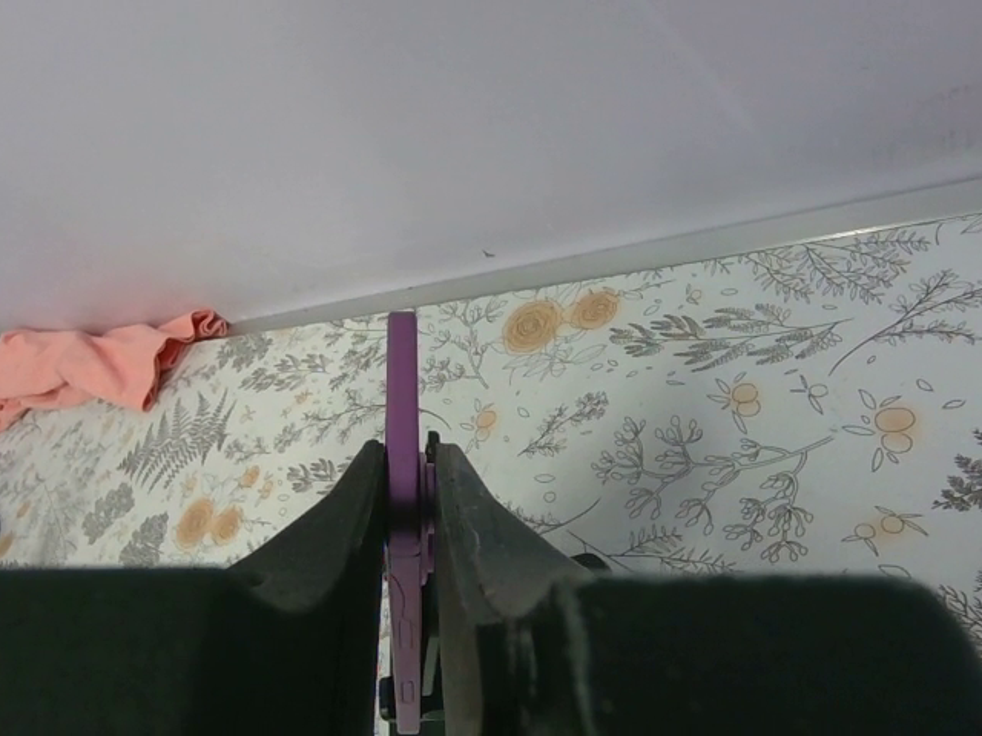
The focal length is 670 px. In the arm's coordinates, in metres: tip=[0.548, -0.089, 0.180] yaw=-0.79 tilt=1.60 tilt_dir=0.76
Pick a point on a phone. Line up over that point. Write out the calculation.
Phone: at (401, 368)
Spot straight below the gripper: (665, 667)
Offset right in the picture ≈ 0.002 m
Offset up in the picture ≈ 0.021 m
Picture right, in the arm's axes = (cos(yaw), sin(yaw)) = (cos(-0.79), sin(-0.79)) = (0.704, -0.710)
Picture up, in the arm's axes = (-sin(yaw), cos(yaw)) = (0.710, 0.704)
Move = offset right × picture right + offset up × picture up = 0.002 × (0.704, -0.710) + 0.021 × (0.710, 0.704) = (0.016, 0.013) m
Target = tip + move = (0.548, -0.089) + (0.016, 0.013) = (0.564, -0.076) m
Length of the move = √(0.016² + 0.013²) = 0.021 m
Lined up before moving (within 0.02 m)? 0.021 ≥ 0.02, so no
